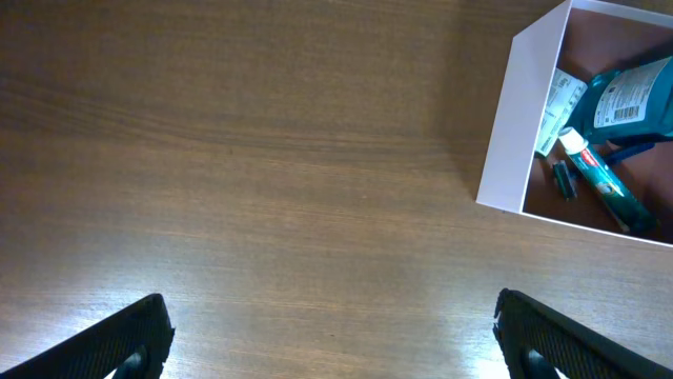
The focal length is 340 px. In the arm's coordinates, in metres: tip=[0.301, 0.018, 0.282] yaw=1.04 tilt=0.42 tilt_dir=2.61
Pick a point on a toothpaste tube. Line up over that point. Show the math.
Toothpaste tube: pixel (636, 220)
Where the gripper would land: (336, 210)
Gap right in the image: about 0.325 m
Gap up in the image: about -0.005 m
Image right, in the arm's axes = (cos(yaw), sin(yaw)) = (cos(1.04), sin(1.04)) = (0.506, 0.862)
Image up, in the arm's axes = (-sin(yaw), cos(yaw)) = (-0.862, 0.506)
Move = gap right * image right + gap up * image up = 0.325 * (0.506, 0.862) + (-0.005) * (-0.862, 0.506) = (0.169, 0.278) m
Goal = tip + move = (0.301, 0.018) + (0.169, 0.278) = (0.470, 0.296) m
Distance to move = sqrt(0.169^2 + 0.278^2) = 0.325 m
Lined up before the move (within 0.02 m)? 0.325 >= 0.02, so no
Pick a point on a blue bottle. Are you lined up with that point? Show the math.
Blue bottle: pixel (623, 112)
Where the gripper would land: (336, 210)
Gap right in the image: about 0.262 m
Gap up in the image: about 0.101 m
Image right, in the arm's axes = (cos(yaw), sin(yaw)) = (cos(1.04), sin(1.04)) = (0.506, 0.862)
Image up, in the arm's axes = (-sin(yaw), cos(yaw)) = (-0.862, 0.506)
Move = gap right * image right + gap up * image up = 0.262 * (0.506, 0.862) + 0.101 * (-0.862, 0.506) = (0.046, 0.277) m
Goal = tip + move = (0.301, 0.018) + (0.046, 0.277) = (0.347, 0.295) m
Distance to move = sqrt(0.046^2 + 0.277^2) = 0.281 m
Lined up (within 0.02 m)? 0.281 >= 0.02, so no
